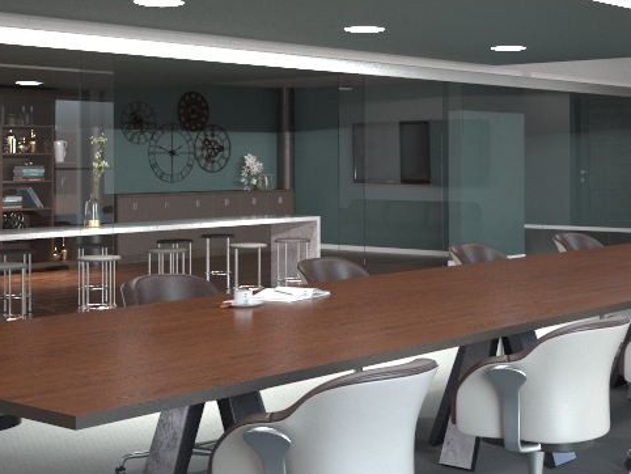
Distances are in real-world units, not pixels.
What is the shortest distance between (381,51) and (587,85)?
11.1ft

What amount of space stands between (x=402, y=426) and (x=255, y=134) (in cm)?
1344

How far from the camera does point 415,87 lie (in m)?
9.20

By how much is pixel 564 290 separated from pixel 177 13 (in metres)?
2.85

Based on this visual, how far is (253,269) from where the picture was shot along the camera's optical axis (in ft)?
43.3

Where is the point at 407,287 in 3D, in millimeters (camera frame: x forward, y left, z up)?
(4804, -382, -208)

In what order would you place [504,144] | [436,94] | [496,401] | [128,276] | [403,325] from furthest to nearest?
[128,276]
[504,144]
[436,94]
[403,325]
[496,401]

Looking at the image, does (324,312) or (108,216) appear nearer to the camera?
(324,312)

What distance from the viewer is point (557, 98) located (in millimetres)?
10779

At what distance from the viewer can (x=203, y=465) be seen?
4831 mm

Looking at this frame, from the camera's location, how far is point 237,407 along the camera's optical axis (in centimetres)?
357

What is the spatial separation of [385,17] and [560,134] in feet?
15.8

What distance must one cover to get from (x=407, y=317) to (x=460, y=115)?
5958 mm

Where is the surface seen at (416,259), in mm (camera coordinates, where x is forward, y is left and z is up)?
(9307, -814, -183)

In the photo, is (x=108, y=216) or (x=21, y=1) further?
(x=108, y=216)

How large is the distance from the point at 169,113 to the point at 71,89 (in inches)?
319

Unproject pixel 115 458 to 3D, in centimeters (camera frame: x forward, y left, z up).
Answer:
(497, 82, -91)

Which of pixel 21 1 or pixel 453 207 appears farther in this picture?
pixel 453 207

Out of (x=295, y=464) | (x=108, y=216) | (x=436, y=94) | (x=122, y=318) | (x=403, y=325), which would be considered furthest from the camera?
(x=436, y=94)

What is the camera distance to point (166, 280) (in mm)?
4908

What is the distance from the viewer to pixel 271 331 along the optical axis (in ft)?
11.9

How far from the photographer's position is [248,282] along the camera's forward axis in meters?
11.8

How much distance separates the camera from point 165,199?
14417 millimetres
